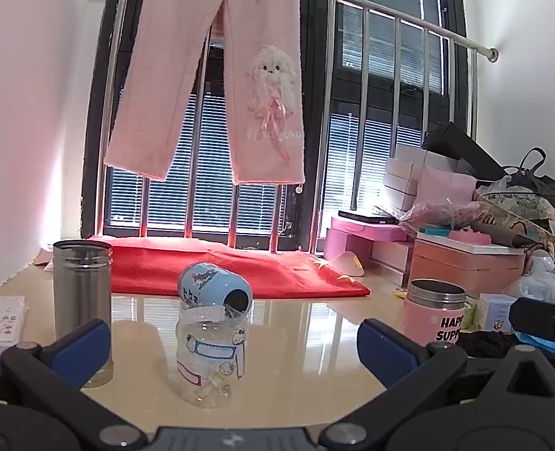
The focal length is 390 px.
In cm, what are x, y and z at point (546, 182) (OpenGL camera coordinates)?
(87.7, 13.5, -101.6)

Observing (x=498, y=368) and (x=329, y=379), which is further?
(x=329, y=379)

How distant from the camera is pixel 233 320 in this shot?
360 millimetres

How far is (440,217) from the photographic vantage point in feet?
2.814

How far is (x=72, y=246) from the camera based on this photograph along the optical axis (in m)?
0.350

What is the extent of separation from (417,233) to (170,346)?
0.662 meters

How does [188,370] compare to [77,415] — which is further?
[188,370]

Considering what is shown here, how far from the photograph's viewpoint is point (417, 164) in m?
1.087

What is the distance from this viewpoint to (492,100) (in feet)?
4.348

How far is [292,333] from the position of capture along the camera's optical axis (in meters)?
0.573

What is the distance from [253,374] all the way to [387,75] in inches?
46.03

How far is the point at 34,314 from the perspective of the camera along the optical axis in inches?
19.50

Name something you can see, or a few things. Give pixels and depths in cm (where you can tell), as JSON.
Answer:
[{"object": "steel tumbler", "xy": [82, 296], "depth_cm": 33.3}, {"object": "clear jar", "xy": [211, 355]}, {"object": "blue cup", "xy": [216, 288], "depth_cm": 56.1}]

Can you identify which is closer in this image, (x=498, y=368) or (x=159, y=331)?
(x=498, y=368)

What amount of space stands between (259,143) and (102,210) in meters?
0.498

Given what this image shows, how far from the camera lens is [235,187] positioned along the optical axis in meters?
1.111

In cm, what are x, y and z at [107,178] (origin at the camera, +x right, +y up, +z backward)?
(-51.3, 14.3, -108.5)

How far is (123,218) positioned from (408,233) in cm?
81.9
